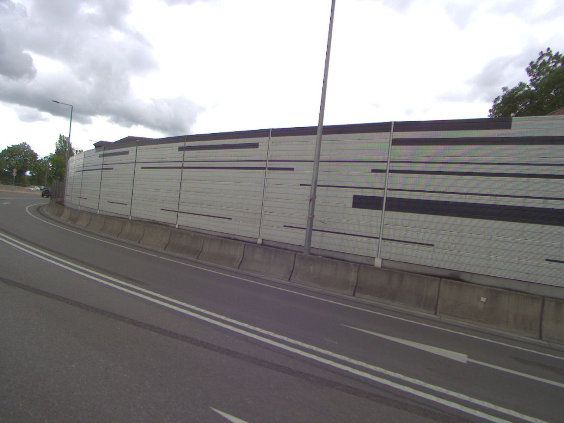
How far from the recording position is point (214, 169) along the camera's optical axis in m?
14.7

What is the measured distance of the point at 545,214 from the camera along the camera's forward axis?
8.74 meters

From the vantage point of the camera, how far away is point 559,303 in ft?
24.4

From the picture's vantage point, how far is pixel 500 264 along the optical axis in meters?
9.11

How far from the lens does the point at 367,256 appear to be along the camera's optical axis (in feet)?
35.4

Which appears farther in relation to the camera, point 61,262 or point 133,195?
point 133,195

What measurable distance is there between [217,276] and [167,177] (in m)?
8.88

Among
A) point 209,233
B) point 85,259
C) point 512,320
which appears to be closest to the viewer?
point 512,320

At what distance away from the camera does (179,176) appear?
1618 centimetres

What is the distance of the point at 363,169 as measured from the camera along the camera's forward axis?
36.2 feet

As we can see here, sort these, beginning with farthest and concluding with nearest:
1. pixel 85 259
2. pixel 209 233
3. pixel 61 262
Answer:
pixel 209 233 → pixel 85 259 → pixel 61 262

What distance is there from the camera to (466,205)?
9.54 meters

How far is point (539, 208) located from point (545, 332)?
302 cm

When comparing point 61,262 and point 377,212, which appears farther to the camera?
point 377,212

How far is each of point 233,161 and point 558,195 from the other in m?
10.4

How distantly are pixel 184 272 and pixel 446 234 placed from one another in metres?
7.31

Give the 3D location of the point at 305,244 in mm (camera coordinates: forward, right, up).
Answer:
(10915, 742, -1008)

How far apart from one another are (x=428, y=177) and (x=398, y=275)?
2.98 metres

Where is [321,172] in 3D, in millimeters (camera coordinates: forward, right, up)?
(11810, 1324, 1259)

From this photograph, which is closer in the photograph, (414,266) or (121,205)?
(414,266)

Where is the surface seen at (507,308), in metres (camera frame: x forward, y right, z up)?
(7.80, 5.01, -2.07)

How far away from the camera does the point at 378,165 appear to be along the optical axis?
35.4ft

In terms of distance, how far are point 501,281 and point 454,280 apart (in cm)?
107
